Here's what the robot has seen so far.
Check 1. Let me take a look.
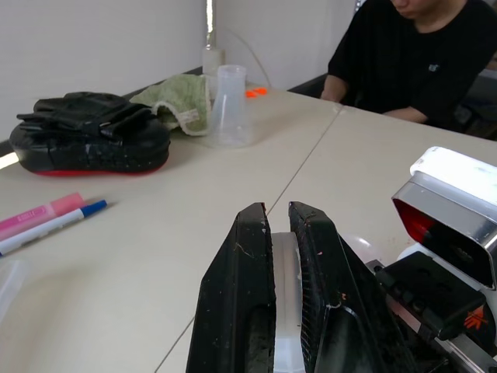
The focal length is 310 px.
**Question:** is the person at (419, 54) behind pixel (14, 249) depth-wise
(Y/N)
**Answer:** Y

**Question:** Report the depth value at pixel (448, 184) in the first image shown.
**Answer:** 11.5 cm

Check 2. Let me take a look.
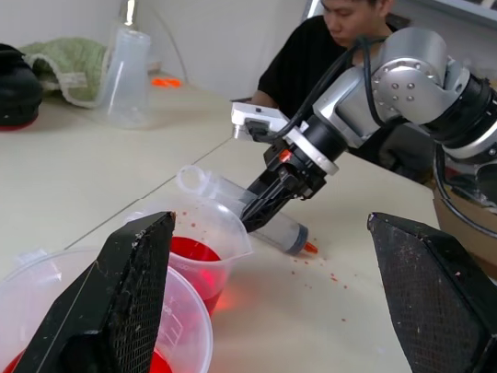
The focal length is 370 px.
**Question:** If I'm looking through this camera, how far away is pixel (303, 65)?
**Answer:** 105.6 cm

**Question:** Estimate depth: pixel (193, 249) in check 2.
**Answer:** 28.9 cm

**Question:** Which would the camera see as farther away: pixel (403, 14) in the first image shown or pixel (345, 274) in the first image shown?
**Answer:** pixel (403, 14) in the first image shown

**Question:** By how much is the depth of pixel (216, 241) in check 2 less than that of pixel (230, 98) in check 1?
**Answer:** 23.7 cm

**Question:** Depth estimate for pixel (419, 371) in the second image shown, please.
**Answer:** 7.5 cm

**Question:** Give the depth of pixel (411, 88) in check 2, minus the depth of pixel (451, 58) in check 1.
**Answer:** -59.0 cm

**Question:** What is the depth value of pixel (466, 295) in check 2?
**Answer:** 6.3 cm

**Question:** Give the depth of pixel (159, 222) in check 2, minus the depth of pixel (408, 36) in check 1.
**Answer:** -81.3 cm

